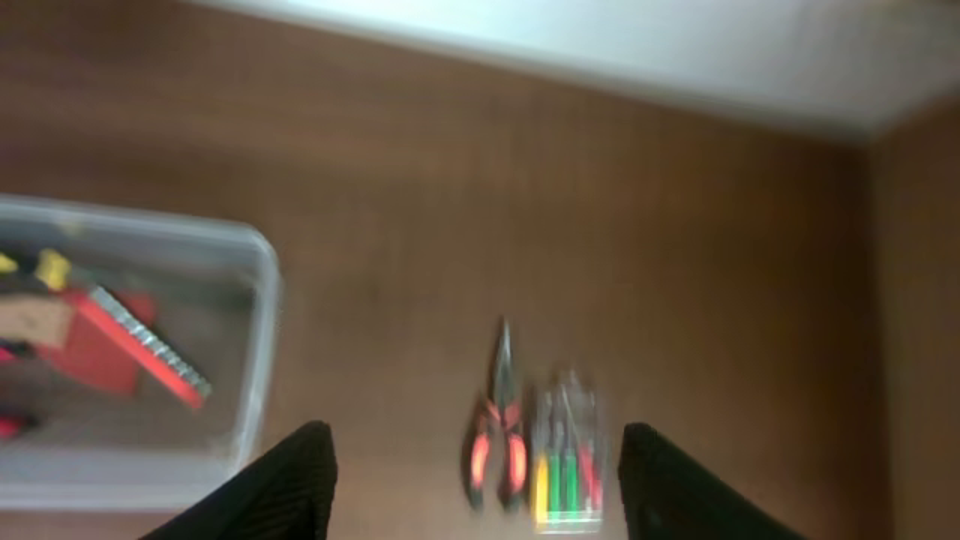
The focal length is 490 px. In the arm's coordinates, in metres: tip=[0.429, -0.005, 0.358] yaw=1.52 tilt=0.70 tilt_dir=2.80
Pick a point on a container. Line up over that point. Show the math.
Container: at (135, 452)
Spot straight below the gripper: (381, 399)
Offset right in the image ~ -0.195 m
Offset up in the image ~ -0.043 m
Image right, in the arm's axes = (cos(yaw), sin(yaw)) = (cos(1.52), sin(1.52)) = (0.051, 0.999)
Image up, in the arm's axes = (-sin(yaw), cos(yaw)) = (-0.999, 0.051)
Move = offset right * image right + offset up * image up = -0.195 * (0.051, 0.999) + (-0.043) * (-0.999, 0.051) = (0.033, -0.197) m
Goal = tip + move = (0.429, -0.005) + (0.033, -0.197) = (0.462, -0.202) m
Distance to move = sqrt(0.033**2 + (-0.197)**2) = 0.200 m
Lined up before the move (within 0.02 m)? 0.200 >= 0.02, so no
